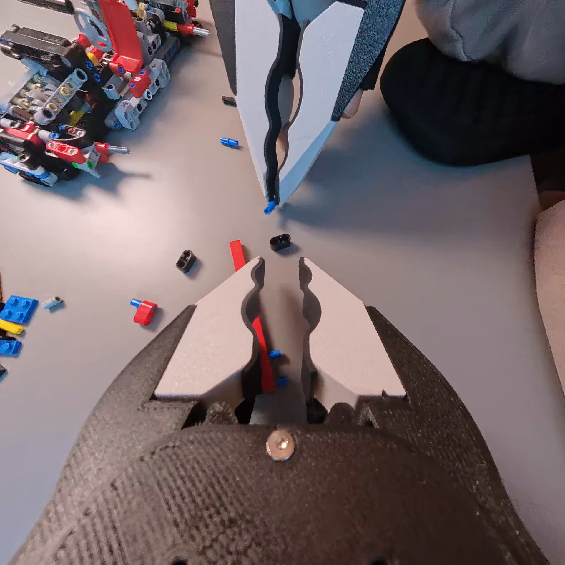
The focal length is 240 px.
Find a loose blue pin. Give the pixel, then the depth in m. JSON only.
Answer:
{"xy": [229, 142], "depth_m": 0.199}

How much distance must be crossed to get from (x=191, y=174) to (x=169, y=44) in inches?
5.59

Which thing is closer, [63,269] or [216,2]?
[216,2]

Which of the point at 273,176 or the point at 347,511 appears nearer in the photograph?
the point at 347,511

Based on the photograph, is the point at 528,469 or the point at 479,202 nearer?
the point at 528,469

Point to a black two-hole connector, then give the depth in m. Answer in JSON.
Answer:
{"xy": [279, 242], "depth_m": 0.171}

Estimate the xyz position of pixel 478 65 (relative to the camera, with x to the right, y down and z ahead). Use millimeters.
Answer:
(170, -188, 205)

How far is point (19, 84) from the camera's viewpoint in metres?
0.170

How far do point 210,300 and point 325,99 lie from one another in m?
0.118

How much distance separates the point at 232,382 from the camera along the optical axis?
0.067 m

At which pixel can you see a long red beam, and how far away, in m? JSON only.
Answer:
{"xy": [237, 255], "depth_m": 0.168}

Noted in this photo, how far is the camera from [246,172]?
0.196 metres

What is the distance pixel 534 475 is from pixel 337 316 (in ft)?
0.536

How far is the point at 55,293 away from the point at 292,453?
0.197 metres

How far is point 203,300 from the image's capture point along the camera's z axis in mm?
98

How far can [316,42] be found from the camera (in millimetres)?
112

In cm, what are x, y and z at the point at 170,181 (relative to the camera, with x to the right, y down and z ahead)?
(-9.1, -8.2, 19.2)

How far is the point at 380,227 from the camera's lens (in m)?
0.183

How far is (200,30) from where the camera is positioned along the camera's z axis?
22.1cm

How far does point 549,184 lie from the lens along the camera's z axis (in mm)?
198
